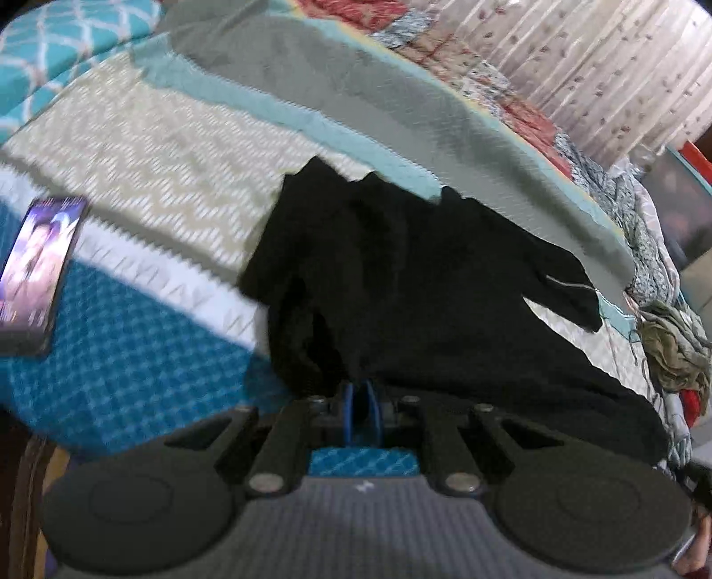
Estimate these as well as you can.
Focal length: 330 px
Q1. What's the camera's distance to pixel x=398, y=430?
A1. About 9.7 centimetres from the camera.

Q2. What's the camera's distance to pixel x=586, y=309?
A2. About 49.1 centimetres from the camera.

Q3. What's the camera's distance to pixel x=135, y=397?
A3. About 16.9 centimetres from the camera.

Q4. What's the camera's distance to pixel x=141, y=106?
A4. About 31.6 centimetres from the camera.

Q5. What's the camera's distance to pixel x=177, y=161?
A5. About 29.0 centimetres from the camera.

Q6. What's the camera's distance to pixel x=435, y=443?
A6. About 7.4 centimetres from the camera.

